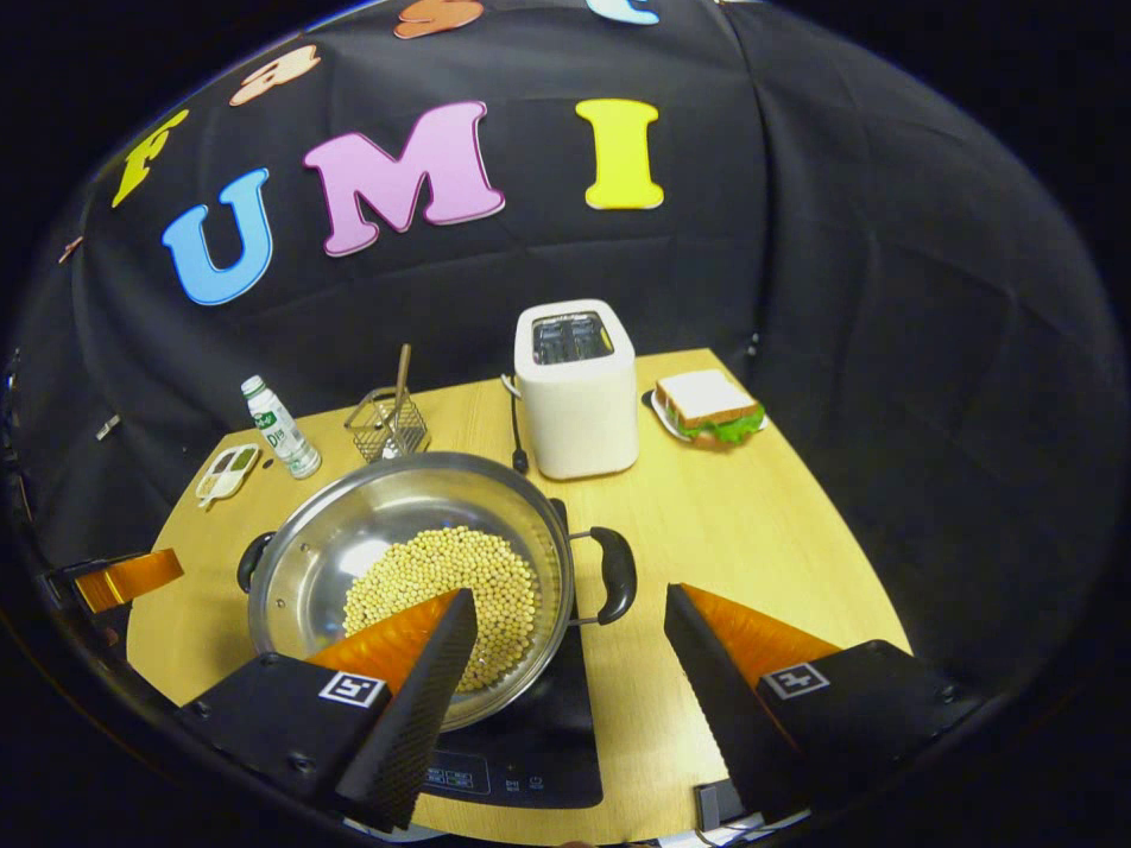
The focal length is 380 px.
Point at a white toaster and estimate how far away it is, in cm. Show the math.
Pixel: (576, 359)
Opposite edges: (521, 396), (635, 381)
Size in the image = sqrt((635 - 521)^2 + (396 - 381)^2) = 115 px
Actual size ≈ 11.5 cm
Distance from the camera = focal length * actual size / size in the image = 380 * 11.5 / 115 = 38.0 cm
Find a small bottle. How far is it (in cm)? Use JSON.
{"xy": [270, 416], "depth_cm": 45.9}
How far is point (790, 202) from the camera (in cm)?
59.2
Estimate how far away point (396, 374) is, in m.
0.80
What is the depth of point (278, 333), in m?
0.65
